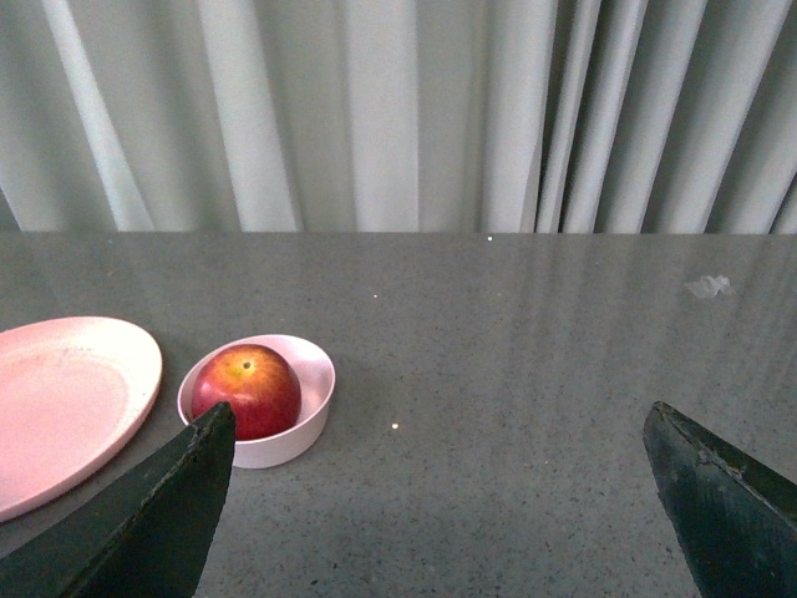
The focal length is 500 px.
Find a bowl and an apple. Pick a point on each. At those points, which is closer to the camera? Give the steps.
Bowl: at (314, 368), depth ≈ 41.8 cm
Apple: at (250, 376), depth ≈ 35.6 cm
Depths: 35.6 < 41.8
Closer: apple
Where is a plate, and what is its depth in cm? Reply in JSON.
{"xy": [79, 376], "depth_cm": 45.4}
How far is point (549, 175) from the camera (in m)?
0.66
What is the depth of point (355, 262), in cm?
64.6
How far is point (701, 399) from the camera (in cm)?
43.3
